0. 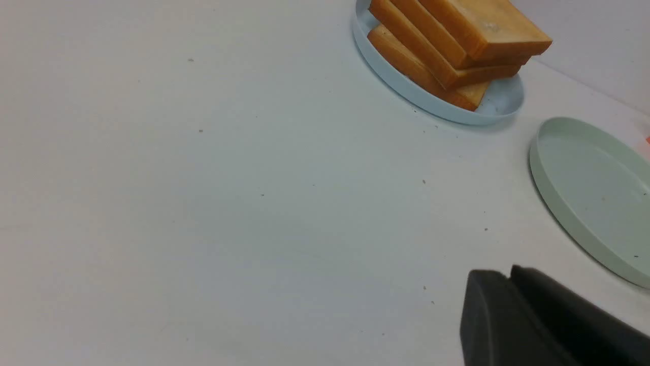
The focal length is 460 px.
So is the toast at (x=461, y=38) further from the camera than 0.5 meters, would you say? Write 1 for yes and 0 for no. 0
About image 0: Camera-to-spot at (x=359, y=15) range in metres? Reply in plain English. Looking through the camera, the spot at (x=359, y=15) is about 0.429 meters away.
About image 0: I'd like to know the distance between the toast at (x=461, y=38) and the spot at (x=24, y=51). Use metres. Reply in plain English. Going straight from the toast at (x=461, y=38) to the spot at (x=24, y=51) covers 0.302 meters.
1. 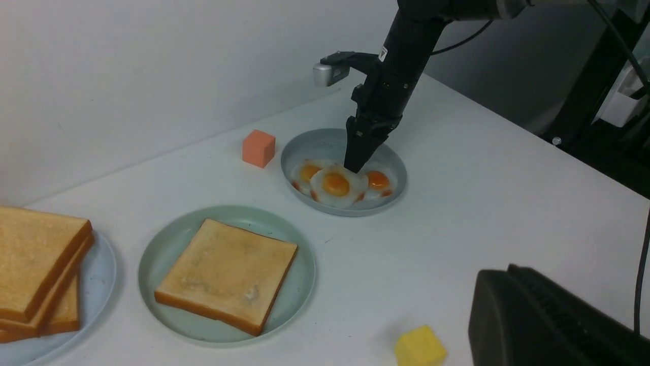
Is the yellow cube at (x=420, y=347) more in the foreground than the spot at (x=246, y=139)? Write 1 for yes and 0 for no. 1
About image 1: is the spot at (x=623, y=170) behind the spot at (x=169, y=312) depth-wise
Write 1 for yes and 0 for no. 1
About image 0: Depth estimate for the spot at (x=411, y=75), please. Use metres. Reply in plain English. Judging by eye, the spot at (x=411, y=75) is 0.414 meters from the camera.
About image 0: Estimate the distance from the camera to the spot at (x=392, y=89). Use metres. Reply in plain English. Judging by eye, the spot at (x=392, y=89) is 0.398 meters from the camera.
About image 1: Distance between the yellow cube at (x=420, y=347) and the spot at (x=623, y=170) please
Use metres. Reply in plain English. distance from the yellow cube at (x=420, y=347) to the spot at (x=623, y=170) is roughly 0.666 meters
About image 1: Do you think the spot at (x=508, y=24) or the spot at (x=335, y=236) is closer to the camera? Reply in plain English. Of the spot at (x=508, y=24) and the spot at (x=335, y=236), nearest the camera position is the spot at (x=335, y=236).
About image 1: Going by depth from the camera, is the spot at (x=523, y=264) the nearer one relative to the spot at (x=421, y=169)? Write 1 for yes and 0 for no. 1
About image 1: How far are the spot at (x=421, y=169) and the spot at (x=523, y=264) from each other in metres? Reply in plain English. The spot at (x=421, y=169) and the spot at (x=523, y=264) are 0.208 meters apart.
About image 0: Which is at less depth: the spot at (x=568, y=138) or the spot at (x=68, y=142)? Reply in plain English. Between the spot at (x=568, y=138) and the spot at (x=68, y=142), the lens is nearest to the spot at (x=68, y=142).
